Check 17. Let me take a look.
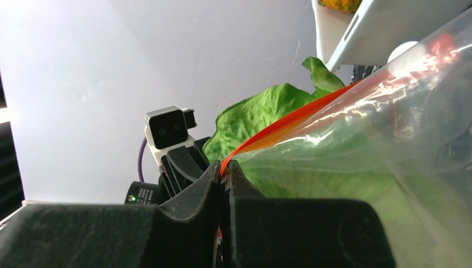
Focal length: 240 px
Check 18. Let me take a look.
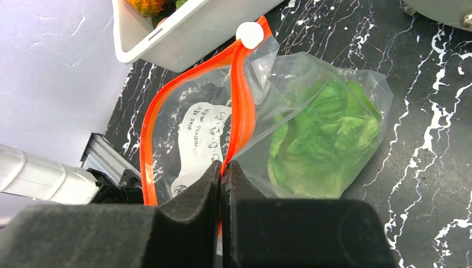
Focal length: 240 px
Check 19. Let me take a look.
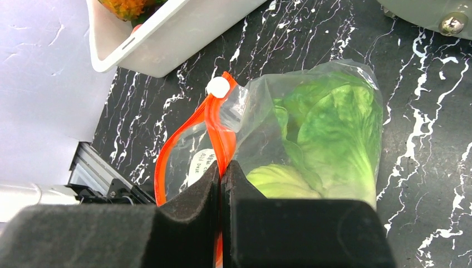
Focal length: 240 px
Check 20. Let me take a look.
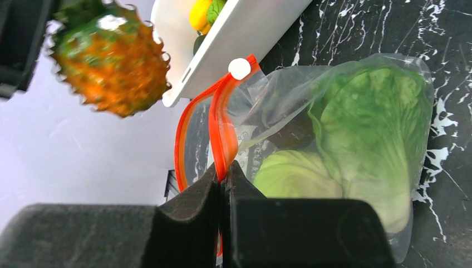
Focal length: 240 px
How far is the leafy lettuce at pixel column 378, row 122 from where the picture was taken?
26.8 centimeters.
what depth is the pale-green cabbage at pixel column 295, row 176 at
25.9 centimeters.
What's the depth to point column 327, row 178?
26.9 centimeters.
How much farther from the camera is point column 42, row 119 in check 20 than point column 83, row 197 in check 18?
14.4 centimeters.
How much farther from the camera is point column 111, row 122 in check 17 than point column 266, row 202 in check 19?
66.7 centimeters.
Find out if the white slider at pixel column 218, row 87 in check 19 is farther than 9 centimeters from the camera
Yes.
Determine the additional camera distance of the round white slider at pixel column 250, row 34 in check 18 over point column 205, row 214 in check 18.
7.1 centimeters.
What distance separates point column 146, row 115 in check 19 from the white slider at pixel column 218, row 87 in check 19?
45.4 centimeters.
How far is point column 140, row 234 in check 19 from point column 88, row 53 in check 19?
75.3 centimeters.
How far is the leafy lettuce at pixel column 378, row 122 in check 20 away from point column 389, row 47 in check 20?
10.6 centimeters.
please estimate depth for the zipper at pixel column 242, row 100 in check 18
13.7 centimeters.
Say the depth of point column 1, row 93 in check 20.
18.5 centimeters.
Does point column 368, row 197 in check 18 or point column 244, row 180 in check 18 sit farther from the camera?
Point column 368, row 197 in check 18.
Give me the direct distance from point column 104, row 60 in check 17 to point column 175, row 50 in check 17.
19.7 centimeters.
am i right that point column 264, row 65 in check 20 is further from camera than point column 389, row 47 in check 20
Yes.
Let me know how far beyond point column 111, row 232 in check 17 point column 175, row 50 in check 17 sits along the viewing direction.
60.1 centimeters.
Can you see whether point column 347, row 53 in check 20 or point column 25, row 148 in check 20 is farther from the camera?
Point column 25, row 148 in check 20.
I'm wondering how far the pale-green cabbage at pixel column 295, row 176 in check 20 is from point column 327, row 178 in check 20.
4.0 centimeters.
